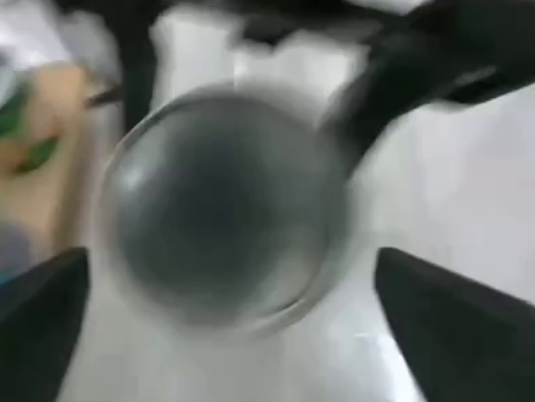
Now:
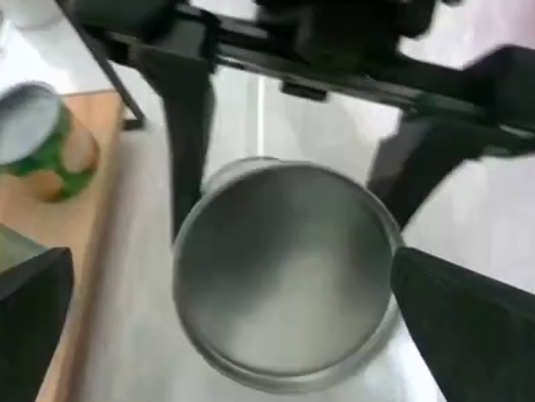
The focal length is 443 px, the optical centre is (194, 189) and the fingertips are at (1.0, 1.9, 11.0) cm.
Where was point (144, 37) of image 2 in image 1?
out of view
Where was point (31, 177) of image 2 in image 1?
out of view
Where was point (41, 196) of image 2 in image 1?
[2, 168]
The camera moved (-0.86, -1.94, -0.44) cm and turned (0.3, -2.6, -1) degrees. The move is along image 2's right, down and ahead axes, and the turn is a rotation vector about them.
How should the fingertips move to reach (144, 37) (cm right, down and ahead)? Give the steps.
In image 1: out of view, so can't triangulate
Depth ≈ 14.7 cm
Right of the camera = (x - centre x) · depth / focal length = (144 - 194) · 14.7 / 443 = -1.7 cm
Down from the camera = (y - centre y) · depth / focal length = (37 - 189) · 14.7 / 443 = -5.0 cm
Offset = (right, down, depth) - fingertips = (-1.7, -5.0, 14.7) - (1.0, 1.9, 11.0) = (-2.7, -6.9, 3.7) cm
Between the fingers? no
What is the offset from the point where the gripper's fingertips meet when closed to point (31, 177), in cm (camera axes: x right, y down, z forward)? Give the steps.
In image 1: out of view, so can't triangulate
Depth ≈ 28.1 cm
Right of the camera = (x - centre x) · depth / focal length = (31 - 194) · 28.1 / 443 = -10.3 cm
Down from the camera = (y - centre y) · depth / focal length = (177 - 189) · 28.1 / 443 = -0.8 cm
Offset = (right, down, depth) - fingertips = (-10.3, -0.8, 28.1) - (1.0, 1.9, 11.0) = (-11.3, -2.7, 17.1) cm
Between the fingers? no
